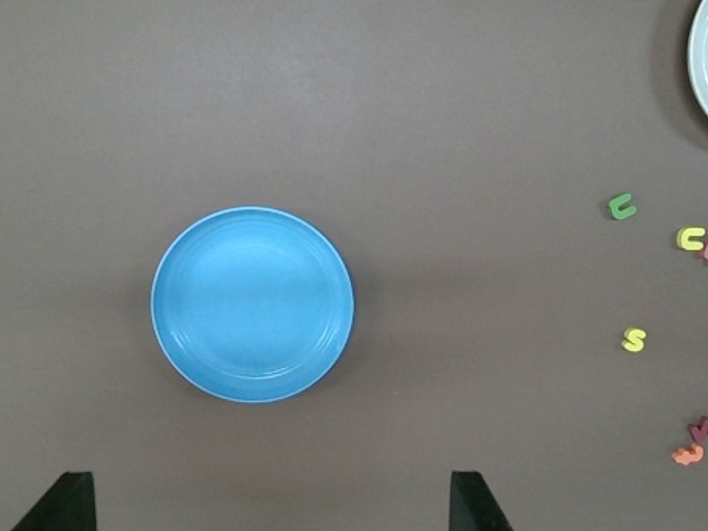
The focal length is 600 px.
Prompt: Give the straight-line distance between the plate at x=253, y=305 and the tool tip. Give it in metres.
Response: 0.447m.

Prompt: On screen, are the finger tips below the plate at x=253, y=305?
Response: Yes.

